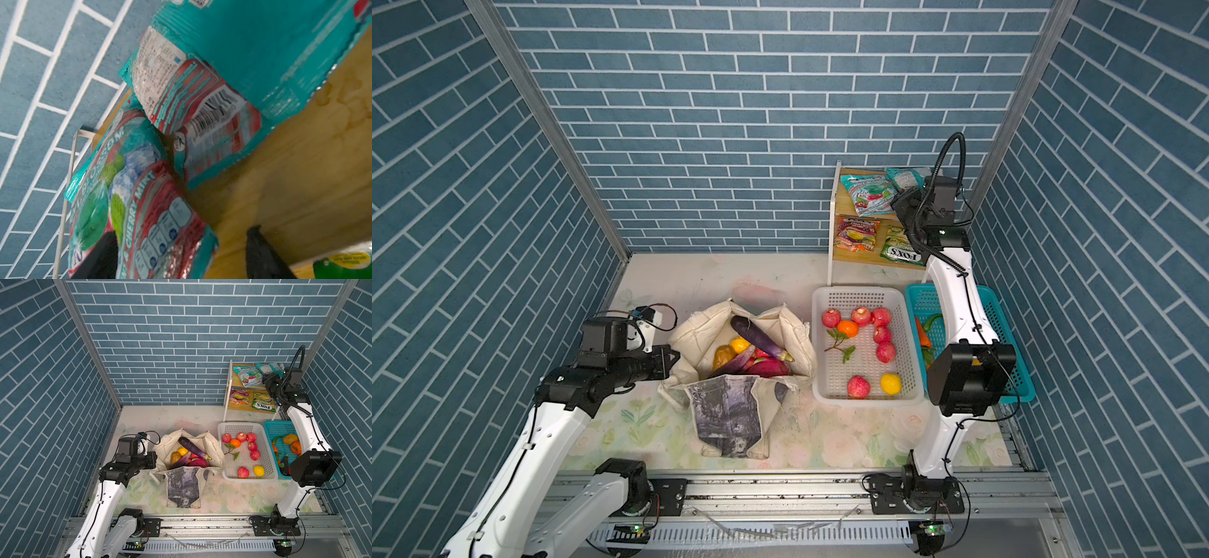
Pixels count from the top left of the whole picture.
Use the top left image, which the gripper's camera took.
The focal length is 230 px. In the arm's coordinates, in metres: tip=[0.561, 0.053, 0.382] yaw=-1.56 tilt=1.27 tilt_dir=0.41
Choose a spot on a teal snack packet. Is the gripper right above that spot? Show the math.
Teal snack packet: at (152, 215)
Going straight down, the gripper lands at: (183, 241)
Gap right in the image ≈ -0.016 m
Gap up in the image ≈ 0.012 m
Image right, in the arm's axes = (cos(yaw), sin(yaw)) = (cos(-1.56), sin(-1.56)) = (0.011, -1.000)
Image up, in the arm's axes = (-sin(yaw), cos(yaw)) = (1.000, 0.011)
Move = gap right × image right + gap up × image up = -0.016 × (0.011, -1.000) + 0.012 × (1.000, 0.011) = (0.012, 0.016) m
Target = tip + move = (0.561, 0.053) + (0.012, 0.016) = (0.573, 0.069) m
Distance to move = √(0.012² + 0.016²) = 0.02000 m
Lined up (within 0.02 m)? 0.02000 ≥ 0.02, so no
